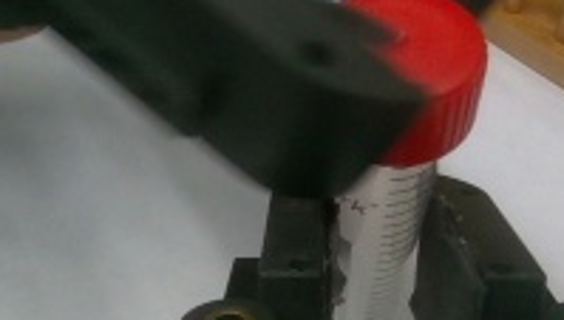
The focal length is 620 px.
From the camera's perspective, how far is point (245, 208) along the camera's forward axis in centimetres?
24.8

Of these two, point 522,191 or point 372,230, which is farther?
point 522,191

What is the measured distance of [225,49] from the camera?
63mm

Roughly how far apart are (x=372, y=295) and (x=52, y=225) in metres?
0.183

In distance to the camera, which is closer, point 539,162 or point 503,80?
point 539,162

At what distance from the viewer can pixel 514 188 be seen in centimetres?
24.7

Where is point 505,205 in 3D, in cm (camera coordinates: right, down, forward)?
(9.0, 1.8, 24.1)

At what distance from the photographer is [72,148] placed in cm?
27.3

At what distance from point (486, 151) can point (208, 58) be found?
8.48 inches

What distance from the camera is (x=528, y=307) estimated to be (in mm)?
72

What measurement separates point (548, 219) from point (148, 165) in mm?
165

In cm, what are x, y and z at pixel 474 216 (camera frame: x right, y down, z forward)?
(2.7, 0.8, 8.5)

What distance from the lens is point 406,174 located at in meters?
0.077

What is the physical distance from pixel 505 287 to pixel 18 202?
0.751ft

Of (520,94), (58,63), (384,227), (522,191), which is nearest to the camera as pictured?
(384,227)

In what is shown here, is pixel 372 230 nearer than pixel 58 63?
Yes

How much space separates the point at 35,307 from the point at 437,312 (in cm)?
18.2

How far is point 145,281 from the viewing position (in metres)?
0.230

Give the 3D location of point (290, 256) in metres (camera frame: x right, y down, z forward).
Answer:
(0.001, 0.012, 0.078)

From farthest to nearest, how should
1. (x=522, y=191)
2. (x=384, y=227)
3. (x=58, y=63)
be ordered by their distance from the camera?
(x=58, y=63)
(x=522, y=191)
(x=384, y=227)

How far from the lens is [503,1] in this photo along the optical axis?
0.295 metres

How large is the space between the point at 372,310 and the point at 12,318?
0.551ft

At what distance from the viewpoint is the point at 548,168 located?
25.2 centimetres
